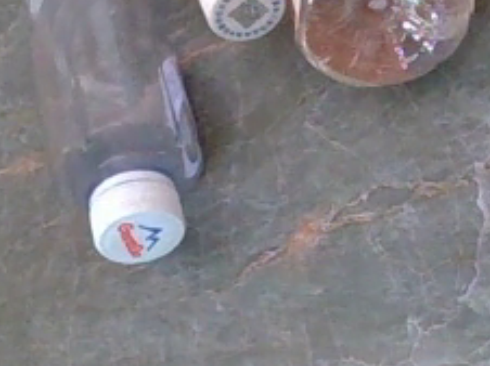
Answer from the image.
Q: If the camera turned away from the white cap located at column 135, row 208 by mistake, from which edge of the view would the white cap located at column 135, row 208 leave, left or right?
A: Left.
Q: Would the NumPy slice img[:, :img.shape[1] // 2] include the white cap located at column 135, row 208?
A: Yes.
